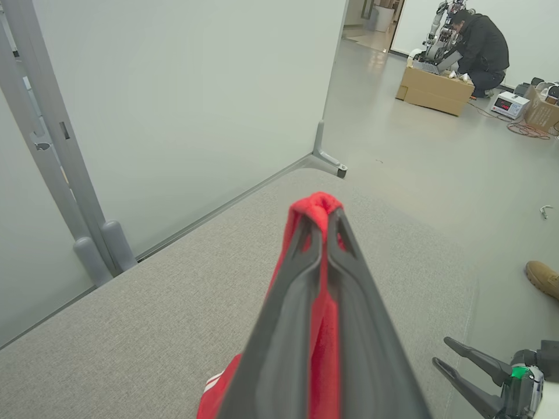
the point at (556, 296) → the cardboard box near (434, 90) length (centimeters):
200.7
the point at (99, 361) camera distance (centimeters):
37.3
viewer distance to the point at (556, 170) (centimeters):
175.5
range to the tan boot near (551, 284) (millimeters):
917
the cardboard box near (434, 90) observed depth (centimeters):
232.5
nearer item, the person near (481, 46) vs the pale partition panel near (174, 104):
pale partition panel
